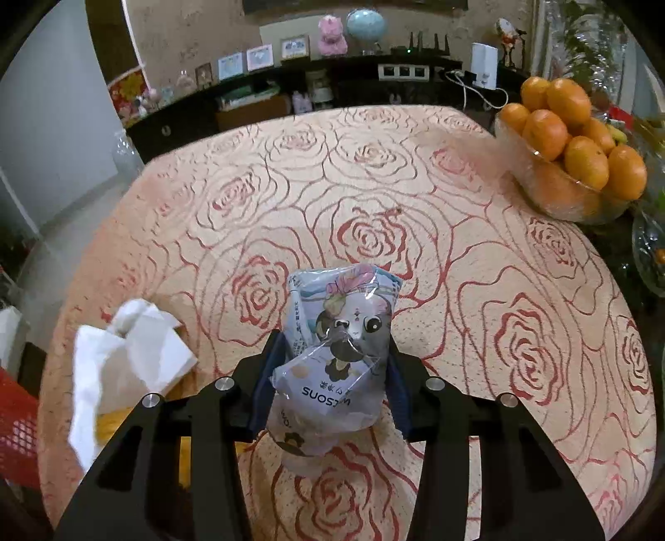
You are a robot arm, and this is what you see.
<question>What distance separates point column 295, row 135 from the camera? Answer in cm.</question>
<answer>Depth: 34.7 centimeters.</answer>
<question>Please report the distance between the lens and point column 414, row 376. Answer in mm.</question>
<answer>Looks like 83 millimeters.</answer>
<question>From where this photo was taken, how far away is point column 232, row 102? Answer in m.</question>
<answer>About 0.984 meters.</answer>
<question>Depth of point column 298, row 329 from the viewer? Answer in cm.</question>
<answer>About 11.0 centimeters.</answer>
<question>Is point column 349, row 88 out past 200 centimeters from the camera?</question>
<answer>no</answer>
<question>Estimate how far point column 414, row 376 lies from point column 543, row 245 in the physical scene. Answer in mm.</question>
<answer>The distance is about 196 millimeters.</answer>
